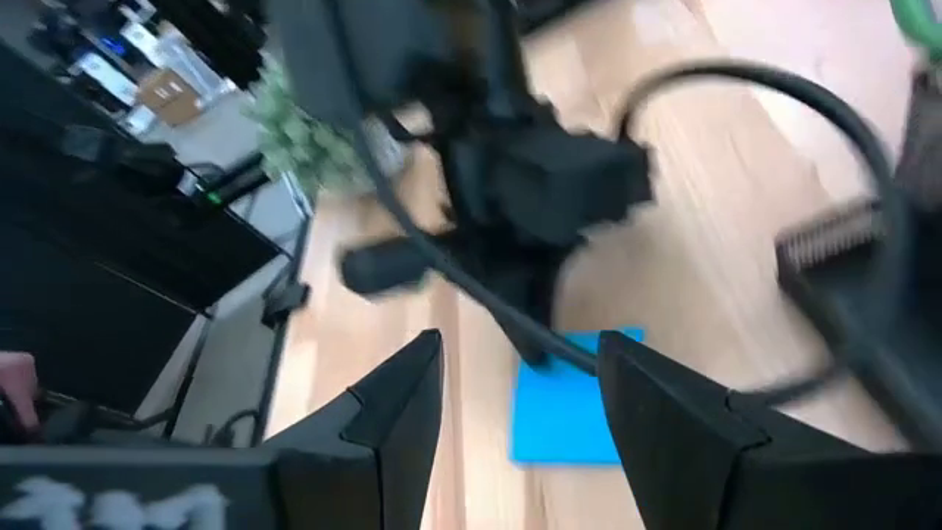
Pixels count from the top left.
In this image, is the green-handled scissors less than 7 inches from the tips of the fingers? Format: JSON
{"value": false}
